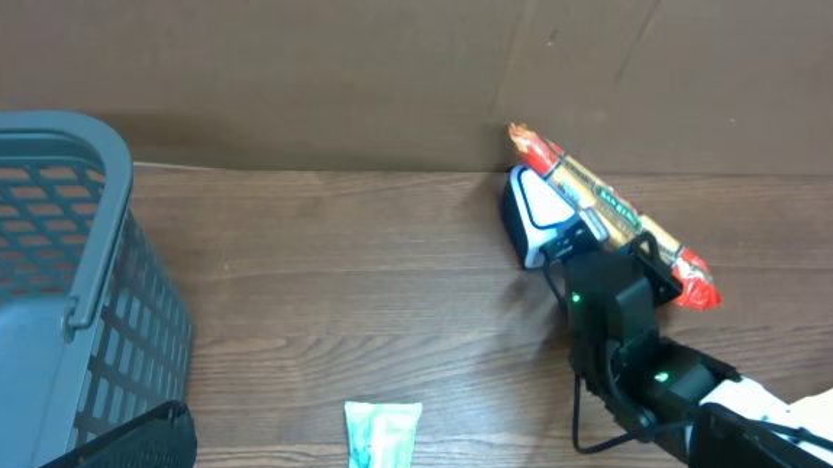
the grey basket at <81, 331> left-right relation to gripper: left
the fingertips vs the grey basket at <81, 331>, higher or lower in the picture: lower
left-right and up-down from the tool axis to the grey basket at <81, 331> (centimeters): left by 22.7, down by 9.7
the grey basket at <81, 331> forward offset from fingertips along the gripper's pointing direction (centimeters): 17.5
